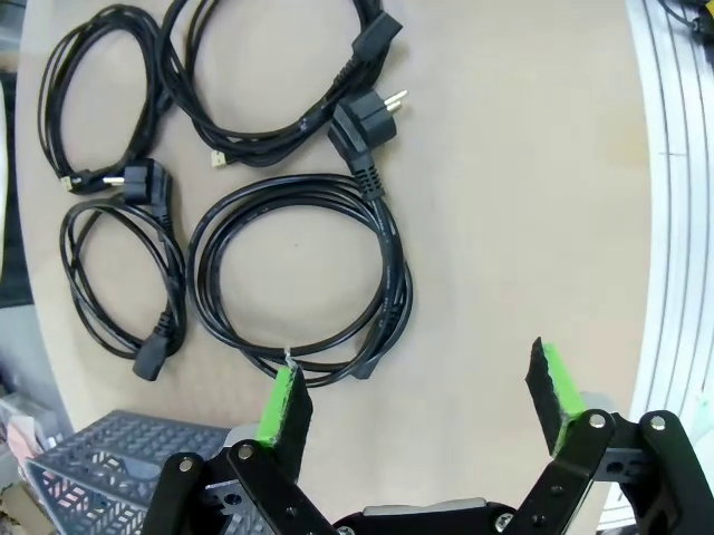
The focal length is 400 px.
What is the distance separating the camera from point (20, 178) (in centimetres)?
33.1

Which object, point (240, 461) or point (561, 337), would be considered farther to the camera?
point (561, 337)

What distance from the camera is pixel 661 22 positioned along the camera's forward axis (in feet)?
0.961

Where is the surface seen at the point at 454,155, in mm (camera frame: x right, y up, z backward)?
(62, 76, -250)

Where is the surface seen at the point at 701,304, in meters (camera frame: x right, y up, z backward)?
(0.401, -0.036, -0.351)

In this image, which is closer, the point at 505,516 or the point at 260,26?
the point at 505,516

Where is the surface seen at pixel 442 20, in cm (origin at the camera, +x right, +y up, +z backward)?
(5.6, 16.9, -23.0)

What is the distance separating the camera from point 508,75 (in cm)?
23.0

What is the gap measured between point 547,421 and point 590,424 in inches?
1.06

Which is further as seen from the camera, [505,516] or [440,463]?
[440,463]

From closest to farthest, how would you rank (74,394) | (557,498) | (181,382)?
(557,498) < (181,382) < (74,394)

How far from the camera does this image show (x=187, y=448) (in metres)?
0.299

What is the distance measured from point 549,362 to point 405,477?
237 mm

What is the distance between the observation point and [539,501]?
0.067m

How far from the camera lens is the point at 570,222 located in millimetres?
243

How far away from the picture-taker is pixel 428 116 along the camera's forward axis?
0.247 meters

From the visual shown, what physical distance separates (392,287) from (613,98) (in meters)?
0.200

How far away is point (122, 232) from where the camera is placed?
312 millimetres

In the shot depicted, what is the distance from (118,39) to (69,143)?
0.363 feet

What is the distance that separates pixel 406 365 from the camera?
11.28 inches

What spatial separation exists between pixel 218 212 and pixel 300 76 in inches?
4.43

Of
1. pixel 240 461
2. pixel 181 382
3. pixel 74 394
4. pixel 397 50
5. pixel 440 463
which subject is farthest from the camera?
pixel 74 394

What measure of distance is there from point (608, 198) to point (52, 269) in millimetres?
506
